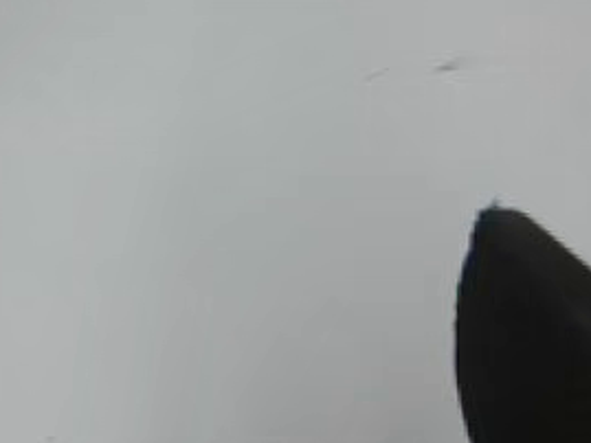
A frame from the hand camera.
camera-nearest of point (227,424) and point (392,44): Point (227,424).
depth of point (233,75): 408 mm.
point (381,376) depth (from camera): 360 mm.
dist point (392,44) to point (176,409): 164 mm.
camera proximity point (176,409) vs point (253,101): Point (176,409).
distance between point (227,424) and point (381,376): 52 mm.
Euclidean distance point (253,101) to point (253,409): 116 mm.
